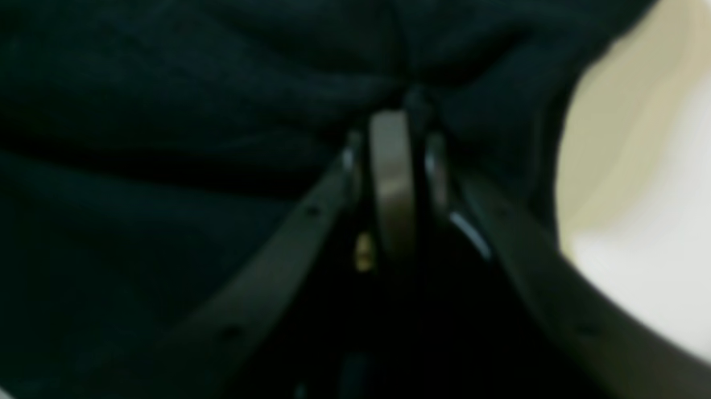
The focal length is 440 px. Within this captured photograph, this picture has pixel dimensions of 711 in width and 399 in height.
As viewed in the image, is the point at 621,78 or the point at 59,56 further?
the point at 59,56

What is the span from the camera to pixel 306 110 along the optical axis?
0.14 metres

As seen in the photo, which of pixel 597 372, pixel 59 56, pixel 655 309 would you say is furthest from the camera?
pixel 59 56

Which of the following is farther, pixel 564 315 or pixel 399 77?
pixel 399 77

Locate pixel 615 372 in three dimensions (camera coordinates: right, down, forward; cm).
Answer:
(2.9, 1.9, 4.7)

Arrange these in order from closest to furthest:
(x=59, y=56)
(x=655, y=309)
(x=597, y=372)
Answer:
1. (x=597, y=372)
2. (x=655, y=309)
3. (x=59, y=56)

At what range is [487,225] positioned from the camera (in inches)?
3.00

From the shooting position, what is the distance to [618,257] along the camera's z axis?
11.4cm

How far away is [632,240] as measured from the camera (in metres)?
0.11

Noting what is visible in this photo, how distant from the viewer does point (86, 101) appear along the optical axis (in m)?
0.16

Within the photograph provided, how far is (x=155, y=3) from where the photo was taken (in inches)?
5.88

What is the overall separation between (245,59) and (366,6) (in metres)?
0.04

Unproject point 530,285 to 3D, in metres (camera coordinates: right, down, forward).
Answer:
(0.026, 0.013, 0.063)

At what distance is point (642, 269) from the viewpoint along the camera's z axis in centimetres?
11.2

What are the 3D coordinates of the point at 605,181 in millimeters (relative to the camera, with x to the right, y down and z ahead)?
(71, -5, 116)

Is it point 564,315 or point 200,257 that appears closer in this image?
point 564,315

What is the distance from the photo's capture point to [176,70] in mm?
146

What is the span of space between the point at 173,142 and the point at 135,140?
0.045 feet

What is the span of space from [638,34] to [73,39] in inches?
7.04

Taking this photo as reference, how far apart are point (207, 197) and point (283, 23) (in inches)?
2.39

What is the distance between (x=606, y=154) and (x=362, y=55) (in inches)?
2.99

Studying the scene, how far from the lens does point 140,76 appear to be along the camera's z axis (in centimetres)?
15.1

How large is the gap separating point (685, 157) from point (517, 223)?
2.73 inches
